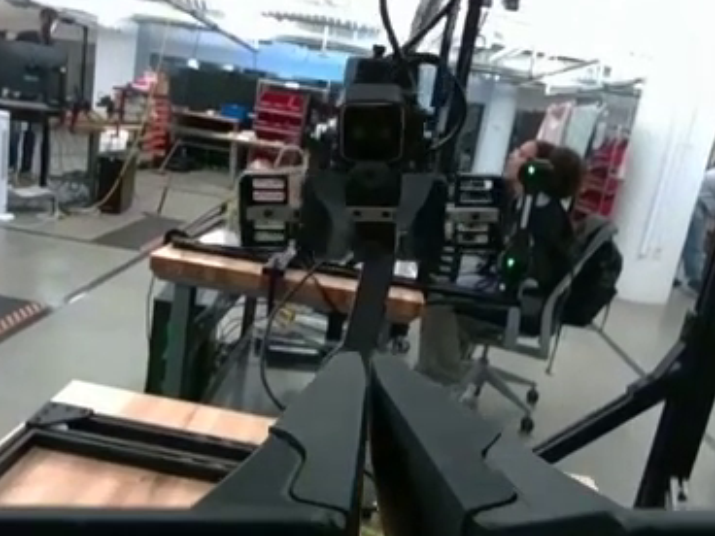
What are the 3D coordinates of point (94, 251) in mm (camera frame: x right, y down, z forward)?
(-2020, -127, 4700)

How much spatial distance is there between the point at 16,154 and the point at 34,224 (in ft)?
2.66

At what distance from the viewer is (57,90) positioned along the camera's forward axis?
5266mm

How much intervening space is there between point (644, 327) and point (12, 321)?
14.376 feet

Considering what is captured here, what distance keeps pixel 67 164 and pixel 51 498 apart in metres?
5.79

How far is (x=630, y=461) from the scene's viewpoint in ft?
9.39

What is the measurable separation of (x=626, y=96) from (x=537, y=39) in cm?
87.8

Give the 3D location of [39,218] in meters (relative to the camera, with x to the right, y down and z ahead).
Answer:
(-2.771, -0.432, 5.309)

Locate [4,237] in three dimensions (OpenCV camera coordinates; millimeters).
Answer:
(-2693, -231, 4626)

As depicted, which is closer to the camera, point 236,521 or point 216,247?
point 236,521

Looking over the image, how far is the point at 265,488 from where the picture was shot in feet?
0.20

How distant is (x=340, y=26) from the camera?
537.0cm

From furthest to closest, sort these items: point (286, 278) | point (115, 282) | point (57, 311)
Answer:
point (115, 282) → point (57, 311) → point (286, 278)

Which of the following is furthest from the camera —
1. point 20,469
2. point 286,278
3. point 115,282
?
point 115,282

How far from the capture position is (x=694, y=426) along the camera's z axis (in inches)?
27.44

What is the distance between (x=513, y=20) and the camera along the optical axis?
5348 mm

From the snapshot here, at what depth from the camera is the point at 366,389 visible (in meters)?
0.09

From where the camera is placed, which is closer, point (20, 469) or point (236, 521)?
point (236, 521)

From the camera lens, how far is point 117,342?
10.551 ft

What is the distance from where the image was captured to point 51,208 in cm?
544.5

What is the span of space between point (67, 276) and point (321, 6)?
3.06m

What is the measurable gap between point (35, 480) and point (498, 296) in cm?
147.6

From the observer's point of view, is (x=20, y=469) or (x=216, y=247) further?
(x=216, y=247)
